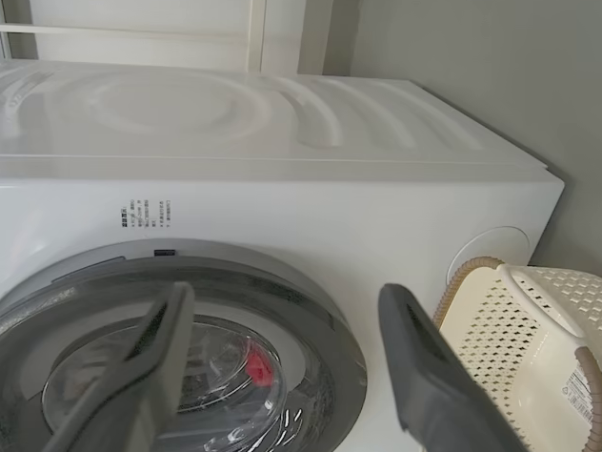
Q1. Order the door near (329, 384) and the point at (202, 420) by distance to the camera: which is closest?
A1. The door near (329, 384).

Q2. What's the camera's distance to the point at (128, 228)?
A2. 461 millimetres.

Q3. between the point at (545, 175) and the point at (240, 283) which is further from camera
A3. The point at (545, 175).

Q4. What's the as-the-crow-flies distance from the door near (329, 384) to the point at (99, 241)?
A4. 332 millimetres.

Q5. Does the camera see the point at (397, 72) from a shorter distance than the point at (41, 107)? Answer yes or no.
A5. No.

